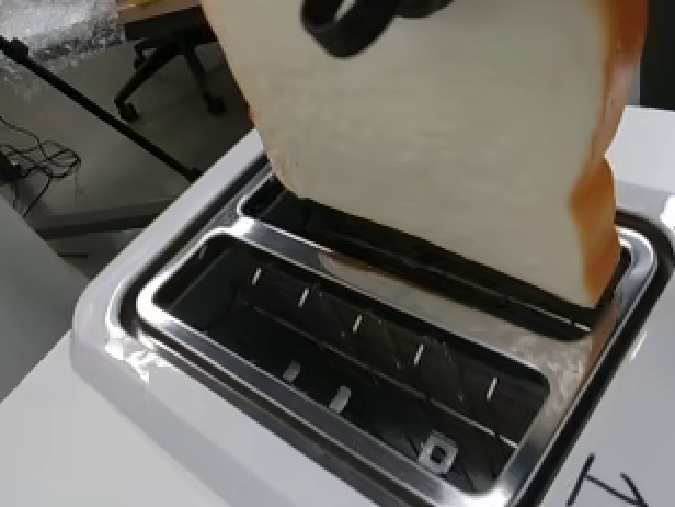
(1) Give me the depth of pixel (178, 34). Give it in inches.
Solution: 98.3
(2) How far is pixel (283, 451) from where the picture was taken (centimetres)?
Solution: 18.1
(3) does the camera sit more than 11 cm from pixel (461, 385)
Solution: Yes
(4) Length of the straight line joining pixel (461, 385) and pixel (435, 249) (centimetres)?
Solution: 6.2
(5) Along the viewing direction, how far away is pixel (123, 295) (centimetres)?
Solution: 24.5
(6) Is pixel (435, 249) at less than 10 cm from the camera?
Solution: No
